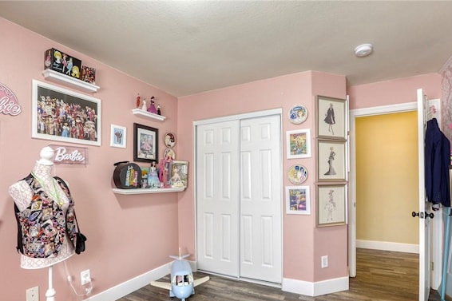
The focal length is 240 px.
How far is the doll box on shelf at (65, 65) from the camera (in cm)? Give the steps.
Edge pixels: (44, 57), (81, 68)
True span ≈ 32.8 cm
Span in the image = sqrt((81 - 44)^2 + (68 - 57)^2) = 39 px
Depth = focal length * true span / span in the image = 240 * 32.8 / 39 = 201.8 cm
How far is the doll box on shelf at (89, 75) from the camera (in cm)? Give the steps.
Edge pixels: (87, 66), (87, 82)
True span ≈ 15.3 cm
Span in the image = 82 - 66 = 16 px
Depth = focal length * true span / span in the image = 240 * 15.3 / 16 = 229.5 cm
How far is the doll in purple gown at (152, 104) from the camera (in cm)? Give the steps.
Edge pixels: (154, 96), (150, 112)
True span ≈ 20.3 cm
Span in the image = sqrt((154 - 150)^2 + (112 - 96)^2) = 16 px
Depth = focal length * true span / span in the image = 240 * 20.3 / 16 = 304.5 cm
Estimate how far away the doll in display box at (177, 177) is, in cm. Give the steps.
Edge pixels: (178, 166), (178, 188)
True span ≈ 29.1 cm
Span in the image = 188 - 166 = 22 px
Depth = focal length * true span / span in the image = 240 * 29.1 / 22 = 317.5 cm
